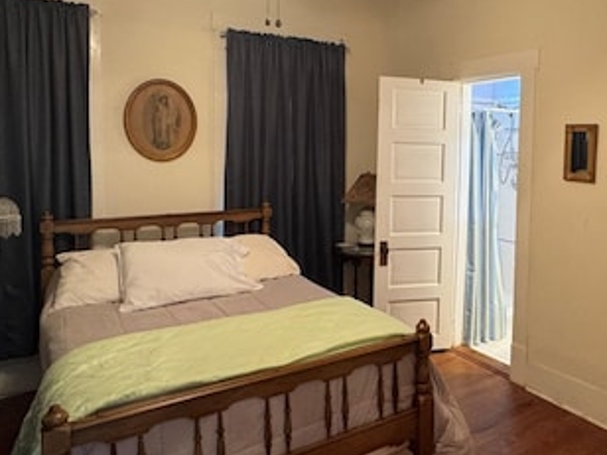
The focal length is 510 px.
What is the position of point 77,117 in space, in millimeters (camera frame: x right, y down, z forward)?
(-1334, -711, 3408)

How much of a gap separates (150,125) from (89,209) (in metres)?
0.66

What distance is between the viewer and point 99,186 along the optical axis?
3.61 m

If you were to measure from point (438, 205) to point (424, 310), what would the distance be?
2.53 feet

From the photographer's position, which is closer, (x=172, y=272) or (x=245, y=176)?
(x=172, y=272)

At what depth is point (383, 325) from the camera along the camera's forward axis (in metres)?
2.31

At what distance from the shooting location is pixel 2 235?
315 centimetres

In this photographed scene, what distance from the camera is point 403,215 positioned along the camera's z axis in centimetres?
356

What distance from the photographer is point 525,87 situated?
9.56 feet

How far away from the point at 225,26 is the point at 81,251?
179cm

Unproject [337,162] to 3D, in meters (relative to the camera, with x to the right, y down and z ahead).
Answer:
(0.32, -0.55, 4.10)

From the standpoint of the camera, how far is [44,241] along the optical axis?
3364 mm

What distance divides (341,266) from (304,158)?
37.0 inches

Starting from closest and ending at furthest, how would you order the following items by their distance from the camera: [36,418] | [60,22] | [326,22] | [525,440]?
1. [36,418]
2. [525,440]
3. [60,22]
4. [326,22]

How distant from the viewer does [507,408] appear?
9.60 ft

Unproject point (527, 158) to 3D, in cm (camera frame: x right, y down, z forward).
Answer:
(142, -44, 295)

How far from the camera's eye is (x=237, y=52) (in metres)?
3.70

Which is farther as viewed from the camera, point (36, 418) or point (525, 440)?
point (525, 440)

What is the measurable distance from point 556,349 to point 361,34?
2891mm

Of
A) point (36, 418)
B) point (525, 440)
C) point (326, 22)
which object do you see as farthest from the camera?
point (326, 22)

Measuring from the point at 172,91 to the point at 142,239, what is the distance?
3.36 feet

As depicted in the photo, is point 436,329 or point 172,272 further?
point 436,329

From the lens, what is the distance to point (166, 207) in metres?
3.77
